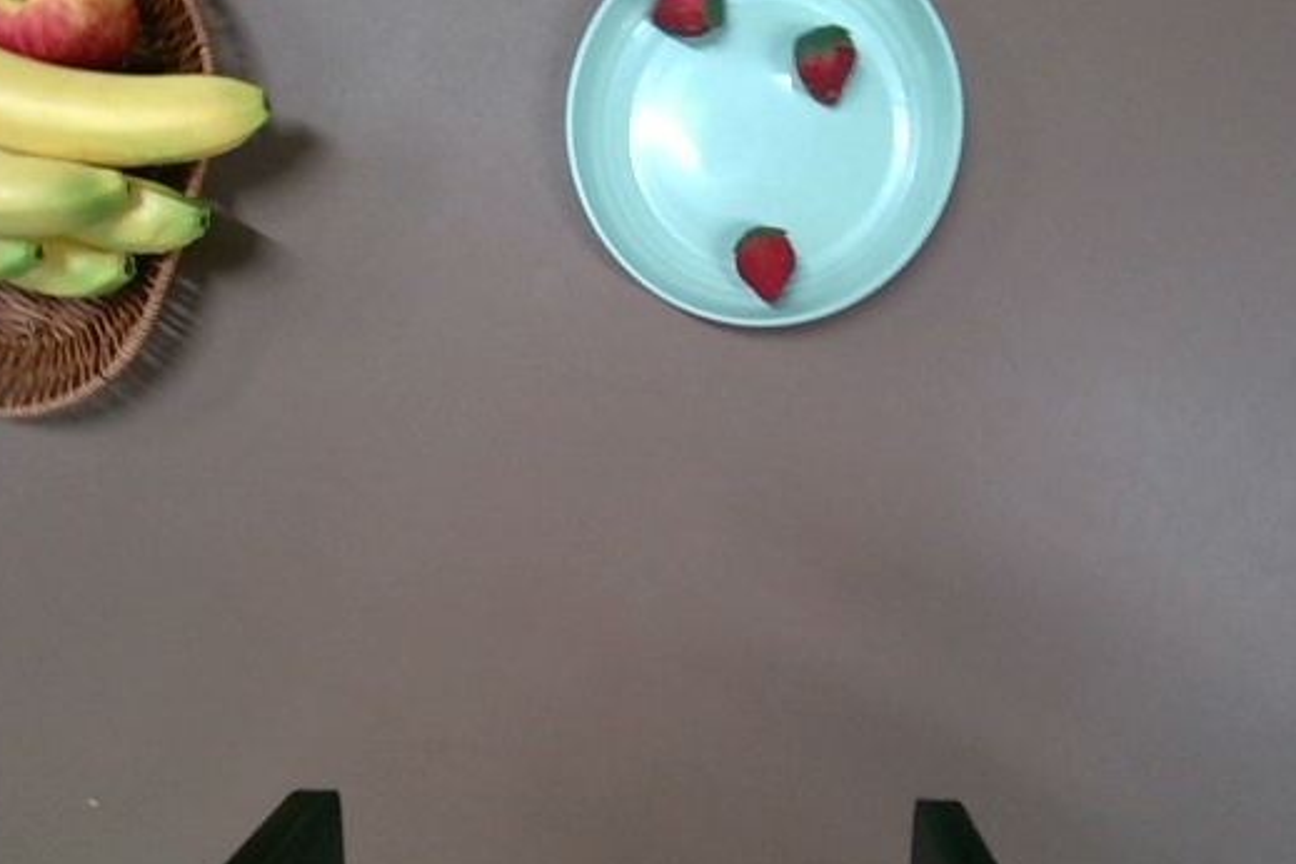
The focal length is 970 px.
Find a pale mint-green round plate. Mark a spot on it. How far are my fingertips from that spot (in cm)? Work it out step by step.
Where the fingertips would meet: at (628, 853), depth ~ 16.4 cm
Pale mint-green round plate: at (700, 141), depth ~ 50.6 cm
Ahead = object depth - fingertip depth = 50.6 - 16.4 = 34.2 cm
Right of the fingertips ~ 1.6 cm
Down from the fingertips ~ -24.4 cm
Distance = sqrt(ahead**2 + right**2 + down**2) = sqrt(34.2**2 + 1.6**2 + (-24.4)**2) = 42.0 cm
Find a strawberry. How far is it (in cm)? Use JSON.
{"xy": [822, 53], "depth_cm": 47.0}
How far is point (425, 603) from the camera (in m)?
0.567
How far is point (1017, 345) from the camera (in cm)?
52.6
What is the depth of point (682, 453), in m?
0.544
